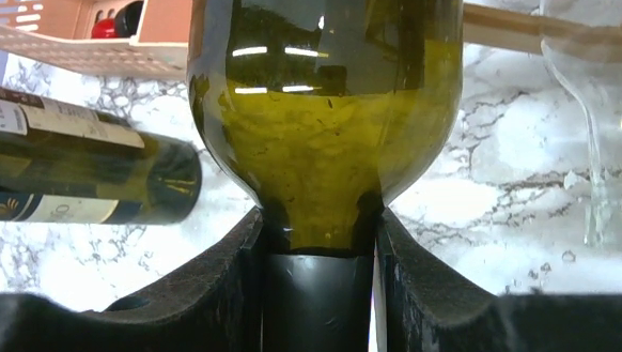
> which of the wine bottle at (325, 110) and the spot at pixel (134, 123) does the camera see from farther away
The spot at pixel (134, 123)
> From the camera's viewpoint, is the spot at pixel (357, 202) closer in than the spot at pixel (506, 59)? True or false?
True
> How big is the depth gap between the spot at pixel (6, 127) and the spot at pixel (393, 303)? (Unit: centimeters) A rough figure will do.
18 cm
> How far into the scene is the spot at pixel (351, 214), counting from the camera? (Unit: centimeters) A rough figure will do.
11 cm
